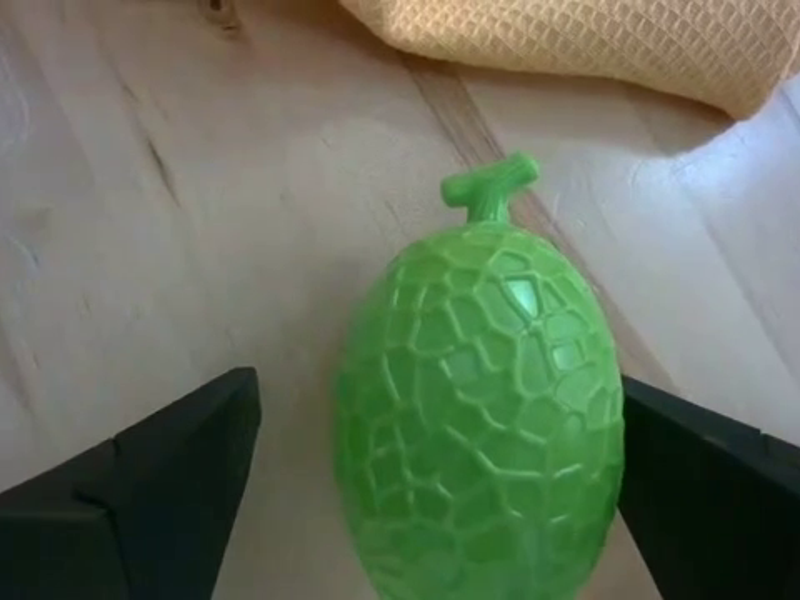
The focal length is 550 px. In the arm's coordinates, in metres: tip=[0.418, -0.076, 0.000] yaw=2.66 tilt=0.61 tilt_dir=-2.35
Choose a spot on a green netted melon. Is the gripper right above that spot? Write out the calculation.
Green netted melon: at (479, 415)
Spot straight below the gripper: (436, 390)
Offset right in the picture ≈ -0.005 m (measured parallel to the ground, though from here the point appears right of the landing spot)
Offset up in the picture ≈ -0.005 m
Picture right, in the arm's axes = (cos(yaw), sin(yaw)) = (cos(2.66), sin(2.66)) = (-0.886, 0.463)
Picture up, in the arm's axes = (-sin(yaw), cos(yaw)) = (-0.463, -0.886)
Move = offset right × picture right + offset up × picture up = -0.005 × (-0.886, 0.463) + (-0.005) × (-0.463, -0.886) = (0.007, 0.002) m
New position = tip + move = (0.418, -0.076) + (0.007, 0.002) = (0.425, -0.074) m
Length of the move = √(0.007² + 0.002²) = 0.007 m
Lined up (within 0.02 m)? 0.007 < 0.02, so yes
